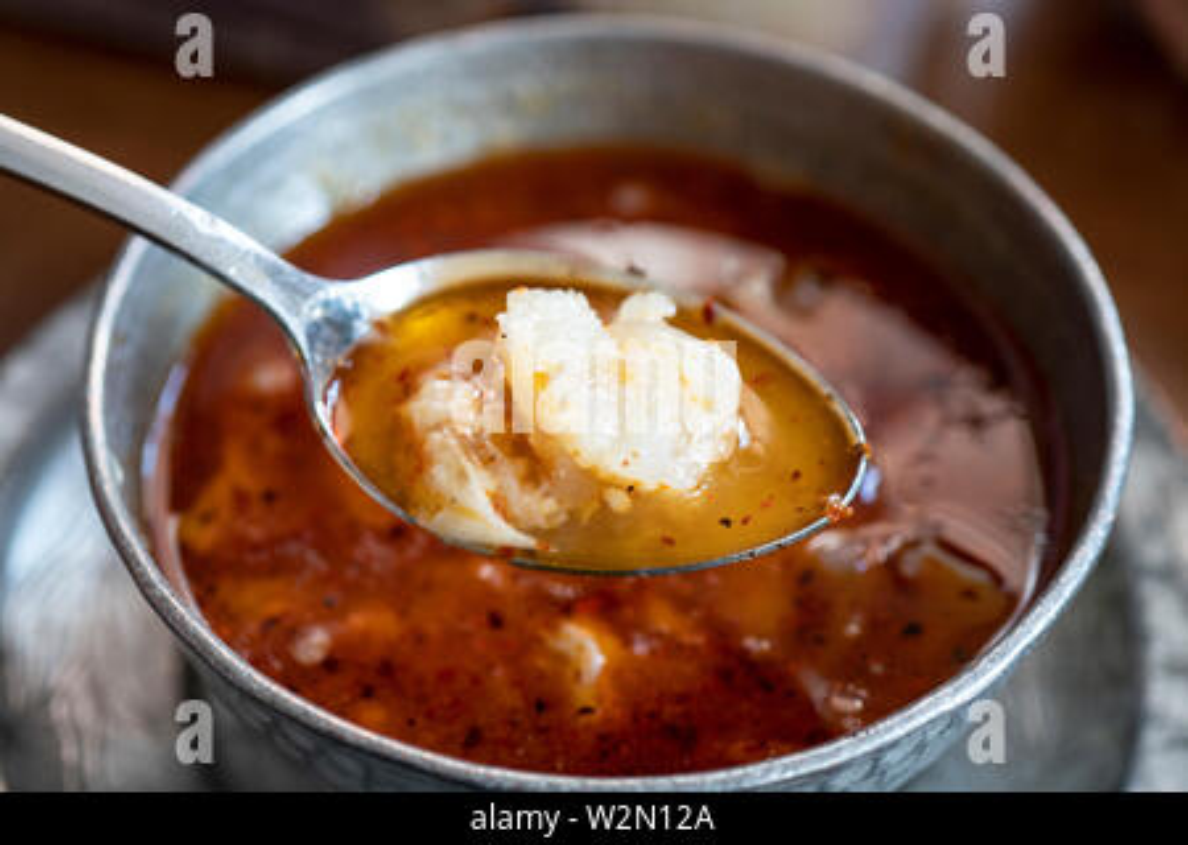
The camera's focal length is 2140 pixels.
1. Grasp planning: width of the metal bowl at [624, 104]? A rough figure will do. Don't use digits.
one hundred forty-two millimetres
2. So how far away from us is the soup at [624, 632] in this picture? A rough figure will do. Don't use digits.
two hundred seventy-one millimetres
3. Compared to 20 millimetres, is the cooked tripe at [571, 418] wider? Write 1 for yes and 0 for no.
1
